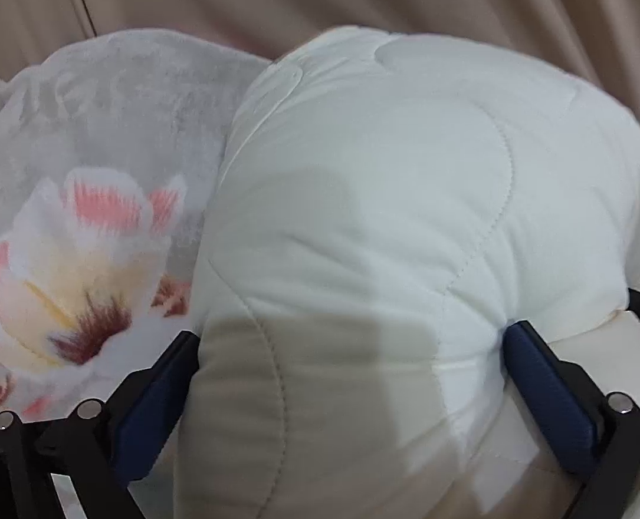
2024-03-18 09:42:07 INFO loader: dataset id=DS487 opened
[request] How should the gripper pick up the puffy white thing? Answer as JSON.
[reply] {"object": "puffy white quilted bedding", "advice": "Close the jaws on a thick fold, squeeze until it compresses firmly, then lift slowly so it doesn't slip."}
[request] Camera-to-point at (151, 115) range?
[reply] about 25.4 cm
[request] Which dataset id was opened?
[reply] The dataset id opened was DS487.
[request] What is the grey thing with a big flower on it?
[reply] It's a soft grey fabric item, like a blanket or cushion, with a flower print.
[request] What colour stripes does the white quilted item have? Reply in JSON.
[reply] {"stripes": null, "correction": "The white quilted item has no coloured stripes; it is plain with curved stitching."}
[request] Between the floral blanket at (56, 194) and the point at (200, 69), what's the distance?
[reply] about 16.4 cm
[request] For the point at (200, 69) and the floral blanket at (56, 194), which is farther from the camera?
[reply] the point at (200, 69)
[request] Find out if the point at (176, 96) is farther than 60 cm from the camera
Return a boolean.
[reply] false
